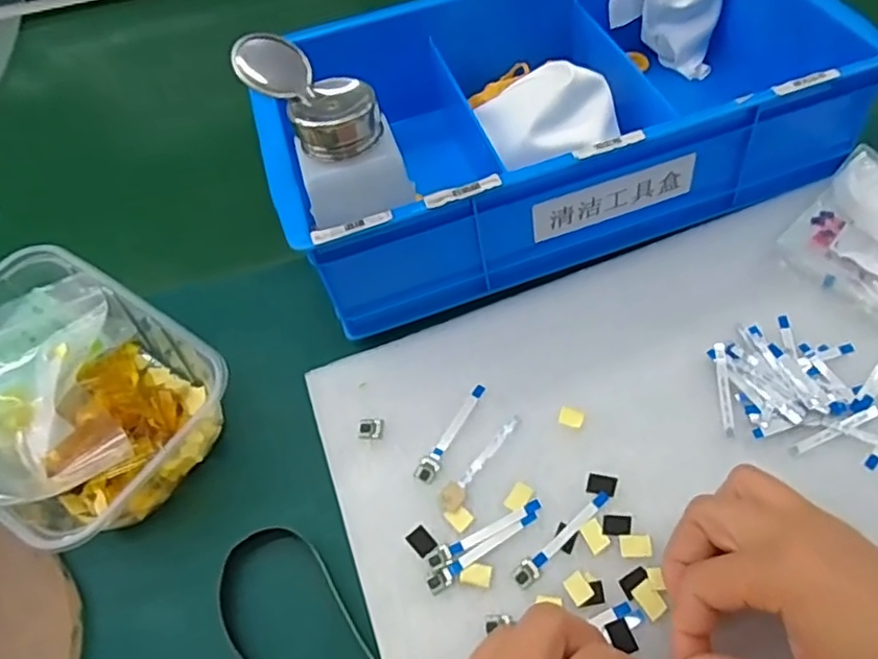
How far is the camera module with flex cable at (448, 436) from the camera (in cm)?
34.4
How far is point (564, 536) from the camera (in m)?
0.311
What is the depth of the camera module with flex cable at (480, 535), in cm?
31.6
